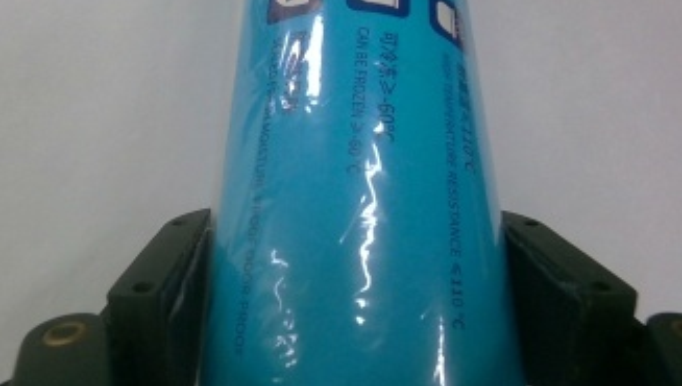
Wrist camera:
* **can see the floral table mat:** false
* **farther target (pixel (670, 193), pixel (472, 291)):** pixel (670, 193)
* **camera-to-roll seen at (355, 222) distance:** 66 mm
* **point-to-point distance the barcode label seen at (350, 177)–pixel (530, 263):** not found
